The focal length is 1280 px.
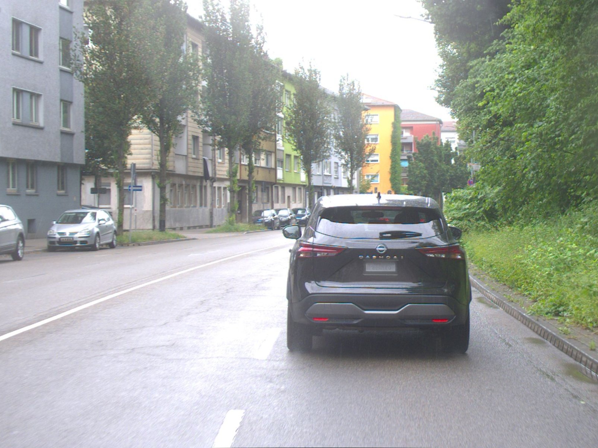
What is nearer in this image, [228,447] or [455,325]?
[228,447]

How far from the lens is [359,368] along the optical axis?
1171 centimetres

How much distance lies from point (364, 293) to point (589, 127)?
467 inches

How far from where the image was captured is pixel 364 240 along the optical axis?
11639 millimetres

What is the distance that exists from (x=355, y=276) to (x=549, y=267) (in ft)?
22.2

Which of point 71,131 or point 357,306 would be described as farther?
point 71,131

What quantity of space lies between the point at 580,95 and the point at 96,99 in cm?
4127

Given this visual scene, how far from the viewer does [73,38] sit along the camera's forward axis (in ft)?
183

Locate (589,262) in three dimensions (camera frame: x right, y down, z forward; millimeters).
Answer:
(3883, 512, 17060)

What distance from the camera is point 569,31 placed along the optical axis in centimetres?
2010

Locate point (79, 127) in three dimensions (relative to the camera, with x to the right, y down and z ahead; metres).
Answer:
(-9.73, -4.24, 56.92)

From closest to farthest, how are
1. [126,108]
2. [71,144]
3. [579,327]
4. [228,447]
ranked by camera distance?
[228,447] → [579,327] → [126,108] → [71,144]

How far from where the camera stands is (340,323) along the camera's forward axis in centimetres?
1168

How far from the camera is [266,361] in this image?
12151 millimetres

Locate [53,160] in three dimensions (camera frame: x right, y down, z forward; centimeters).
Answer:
(-1022, -263, 5341)

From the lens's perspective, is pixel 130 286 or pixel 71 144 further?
pixel 71 144

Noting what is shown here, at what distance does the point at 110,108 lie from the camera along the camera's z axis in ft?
169

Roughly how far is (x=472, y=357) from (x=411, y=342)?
0.66m

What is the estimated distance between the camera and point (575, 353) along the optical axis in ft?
42.6

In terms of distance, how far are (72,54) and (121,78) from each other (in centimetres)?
558

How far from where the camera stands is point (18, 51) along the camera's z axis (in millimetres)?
49350

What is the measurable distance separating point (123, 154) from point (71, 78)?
7.43m

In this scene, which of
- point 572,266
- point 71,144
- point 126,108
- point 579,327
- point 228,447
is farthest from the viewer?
point 71,144
